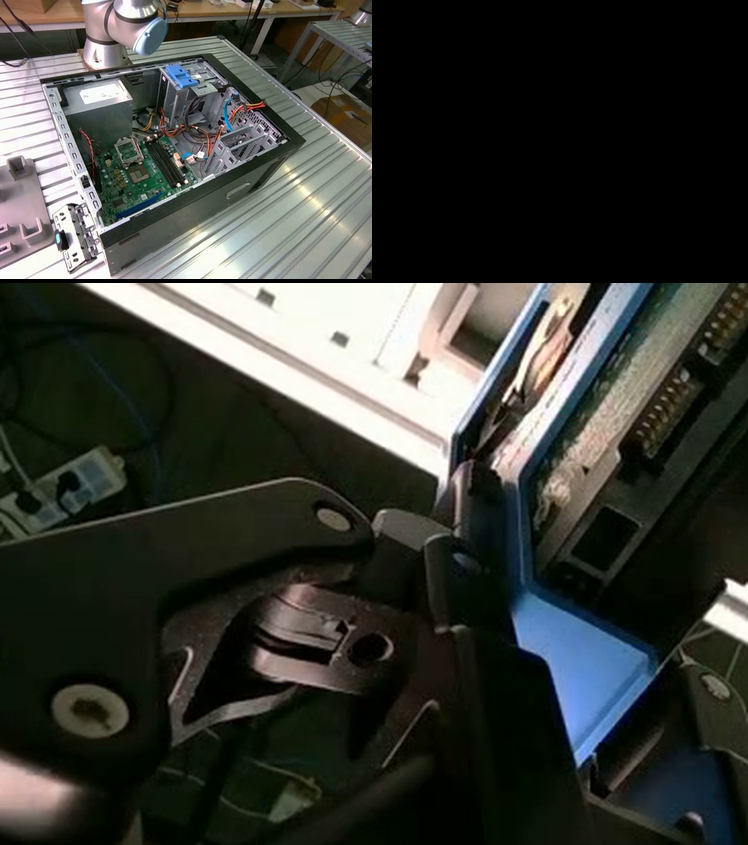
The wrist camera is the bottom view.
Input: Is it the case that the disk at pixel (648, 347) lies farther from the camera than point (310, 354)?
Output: Nope.
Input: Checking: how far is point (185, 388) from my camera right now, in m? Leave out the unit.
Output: 1.315
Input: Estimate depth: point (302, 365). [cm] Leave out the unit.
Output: 42.4
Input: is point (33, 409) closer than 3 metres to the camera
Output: Yep.
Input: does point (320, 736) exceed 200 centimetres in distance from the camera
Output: Nope.
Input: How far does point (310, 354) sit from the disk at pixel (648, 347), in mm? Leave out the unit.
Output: 309
